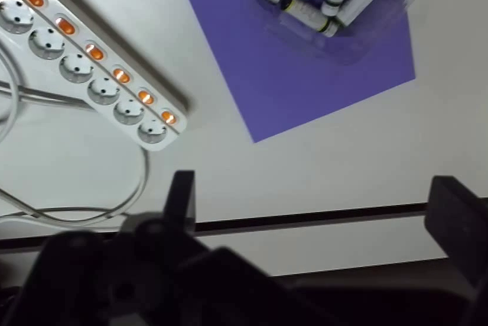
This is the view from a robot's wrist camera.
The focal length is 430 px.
[INFO] grip width for the round socket near [45, 38] (cm): 4
[INFO] range to the round socket near [45, 38] (cm): 51
[INFO] the purple sheet near [292, 86] distance to camera (cm): 62
